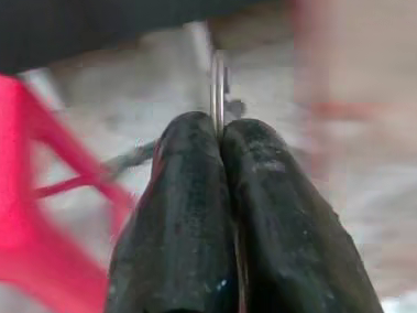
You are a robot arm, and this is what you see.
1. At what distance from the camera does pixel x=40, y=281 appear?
~49.4 centimetres
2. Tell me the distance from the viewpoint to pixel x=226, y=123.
~9.9 centimetres
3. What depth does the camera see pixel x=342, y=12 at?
~20.1 centimetres
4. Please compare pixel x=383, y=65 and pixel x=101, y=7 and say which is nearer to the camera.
pixel x=383, y=65
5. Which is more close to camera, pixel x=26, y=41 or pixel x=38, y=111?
pixel x=38, y=111
